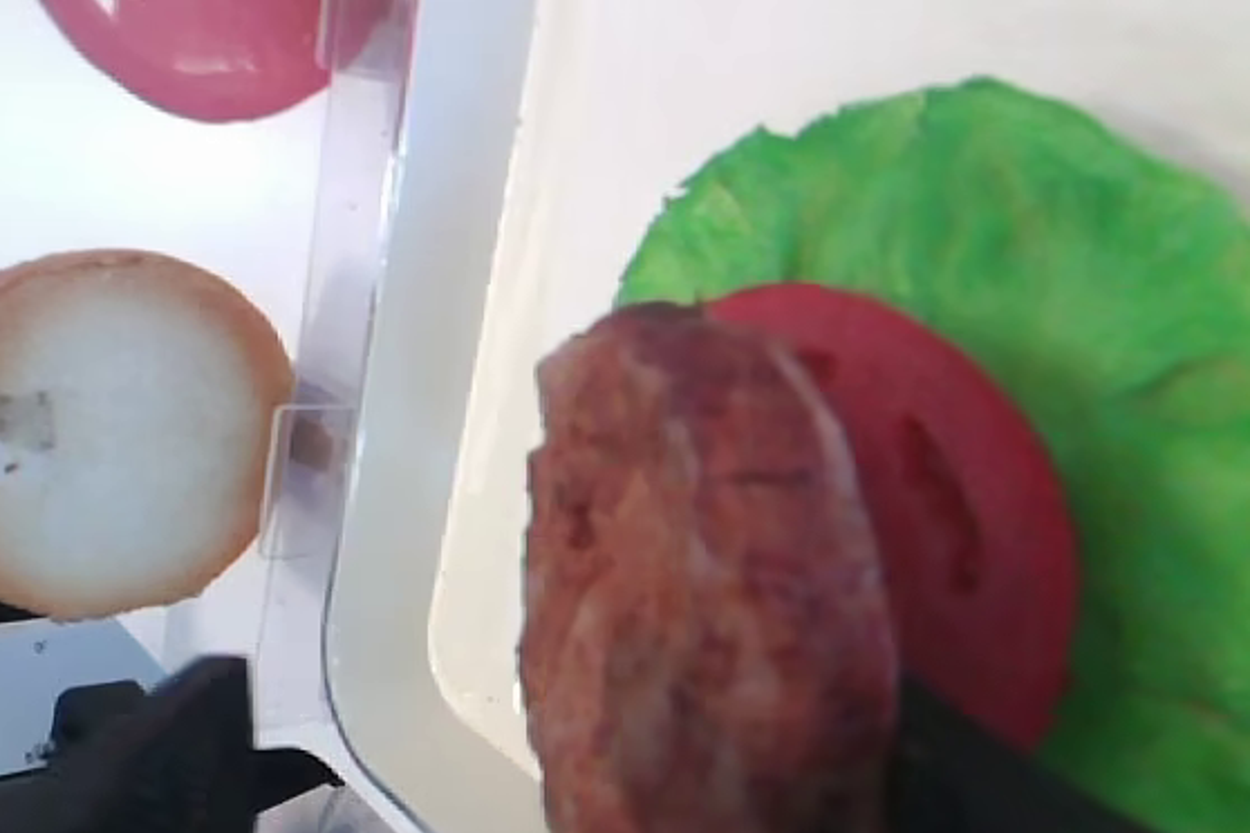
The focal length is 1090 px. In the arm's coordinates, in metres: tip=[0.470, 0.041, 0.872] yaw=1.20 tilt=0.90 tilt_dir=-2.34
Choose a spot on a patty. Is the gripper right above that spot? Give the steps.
Patty: pixel (713, 695)
Where the gripper would land: (917, 637)
Gap right in the image: about 0.027 m, after correcting for the viewing angle (in raw pixels, the point is left of the landing spot)
Gap up in the image: about 0.010 m, after correcting for the viewing angle (in raw pixels, the point is below the landing spot)
Image right, in the arm's axes = (cos(yaw), sin(yaw)) = (cos(1.20), sin(1.20)) = (0.362, 0.932)
Image up, in the arm's axes = (-sin(yaw), cos(yaw)) = (-0.932, 0.362)
Move = gap right * image right + gap up * image up = 0.027 * (0.362, 0.932) + 0.010 * (-0.932, 0.362) = (0.000, 0.029) m
New position = tip + move = (0.470, 0.041) + (0.000, 0.029) = (0.470, 0.070) m
Length of the move = sqrt(0.000^2 + 0.029^2) = 0.029 m
Lined up (within 0.02 m)? 0.029 >= 0.02, so no
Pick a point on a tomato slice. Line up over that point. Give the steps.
Tomato slice: pixel (971, 547)
Where the gripper would land: (917, 637)
Gap right in the image: about 0.025 m
Gap up in the image: about 0.019 m
Image right, in the arm's axes = (cos(yaw), sin(yaw)) = (cos(1.20), sin(1.20)) = (0.362, 0.932)
Image up, in the arm's axes = (-sin(yaw), cos(yaw)) = (-0.932, 0.362)
Move = gap right * image right + gap up * image up = 0.025 * (0.362, 0.932) + 0.019 * (-0.932, 0.362) = (-0.009, 0.030) m
New position = tip + move = (0.470, 0.041) + (-0.009, 0.030) = (0.461, 0.071) m
Length of the move = sqrt((-0.009)^2 + 0.030^2) = 0.031 m
Lined up before the move (within 0.02 m)? 0.031 >= 0.02, so no
